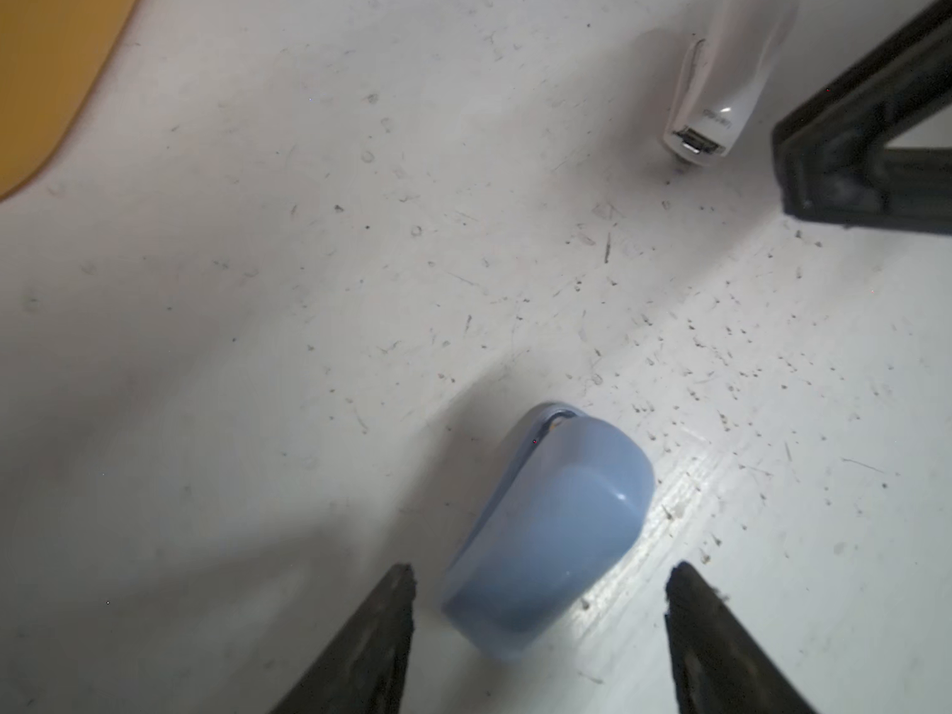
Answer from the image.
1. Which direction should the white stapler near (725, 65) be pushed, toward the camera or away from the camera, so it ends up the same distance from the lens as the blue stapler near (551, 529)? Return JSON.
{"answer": "toward the camera"}
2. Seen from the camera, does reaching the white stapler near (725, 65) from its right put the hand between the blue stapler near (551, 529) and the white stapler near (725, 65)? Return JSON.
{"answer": "no"}
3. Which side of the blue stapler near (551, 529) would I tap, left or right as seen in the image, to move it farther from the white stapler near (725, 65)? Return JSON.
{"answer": "right"}
